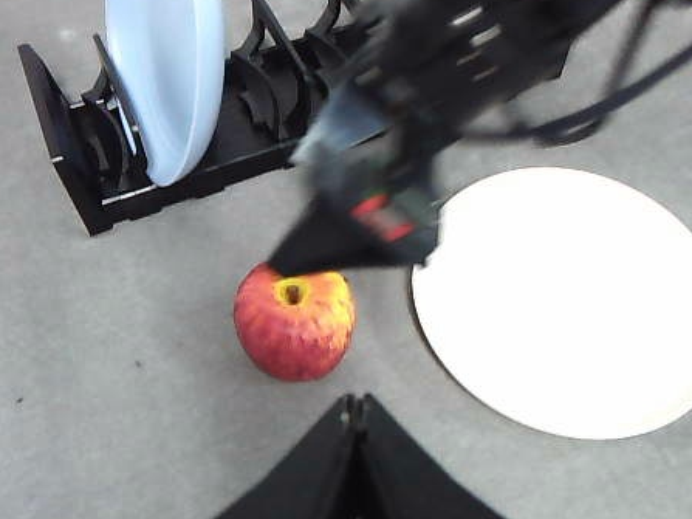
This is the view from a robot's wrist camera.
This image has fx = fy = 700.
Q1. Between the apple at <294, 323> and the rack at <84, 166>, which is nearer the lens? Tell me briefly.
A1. Looks like the apple.

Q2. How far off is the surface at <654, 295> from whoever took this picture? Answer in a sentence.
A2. Its depth is about 47.6 centimeters.

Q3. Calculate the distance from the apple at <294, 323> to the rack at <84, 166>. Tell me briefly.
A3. Looks like 20.5 centimeters.

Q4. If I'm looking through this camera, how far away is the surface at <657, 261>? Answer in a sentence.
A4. The surface at <657, 261> sits about 49.0 centimeters away.

